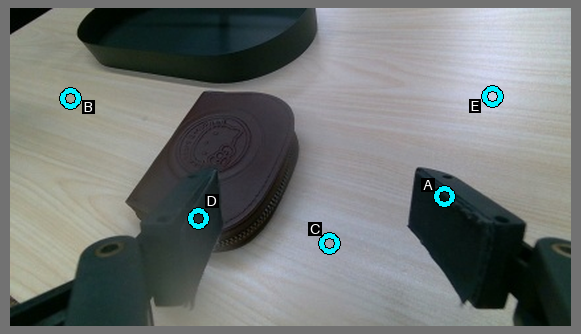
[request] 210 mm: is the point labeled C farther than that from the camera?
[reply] Nope.
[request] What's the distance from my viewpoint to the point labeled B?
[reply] Roughly 302 mm from the viewpoint.
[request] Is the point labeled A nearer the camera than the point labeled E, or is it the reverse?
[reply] The point labeled A is nearer.
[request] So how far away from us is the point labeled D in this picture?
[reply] I'd estimate 79 mm.
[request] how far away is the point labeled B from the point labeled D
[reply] I get 317 mm.
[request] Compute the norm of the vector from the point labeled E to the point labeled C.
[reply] About 154 mm.
